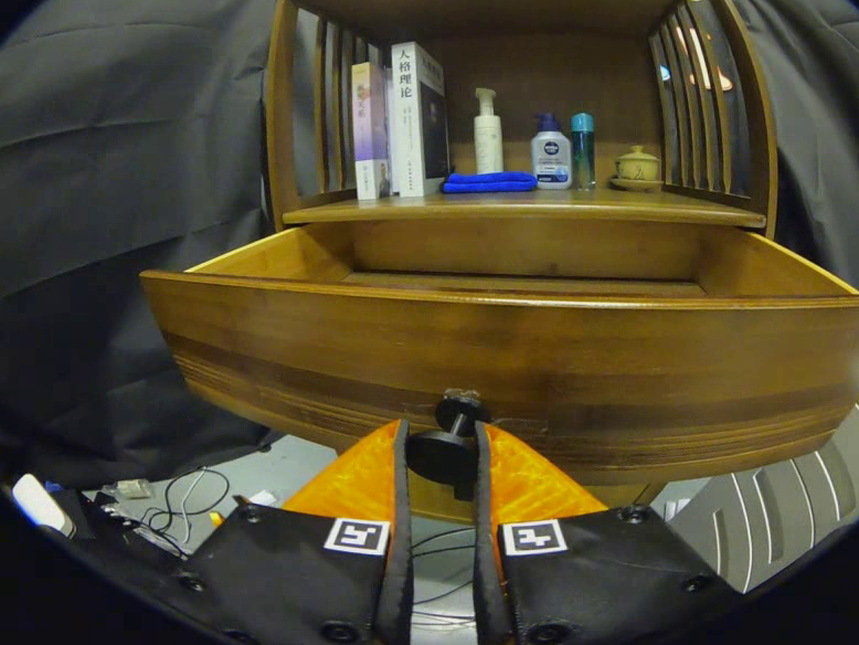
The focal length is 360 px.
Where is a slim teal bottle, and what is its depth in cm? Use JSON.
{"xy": [581, 123], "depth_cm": 50.2}
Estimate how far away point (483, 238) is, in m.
0.45
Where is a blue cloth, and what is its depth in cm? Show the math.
Position in the image: (502, 181)
Edge pixels: (444, 184), (535, 181)
Size in the image = √((535 - 444)² + (184 - 181)²) = 91 px
True size ≈ 13.8 cm
Depth = focal length · true size / size in the image = 360 · 13.8 / 91 = 54.6 cm
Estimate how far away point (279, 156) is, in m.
0.39
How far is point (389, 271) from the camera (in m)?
0.51
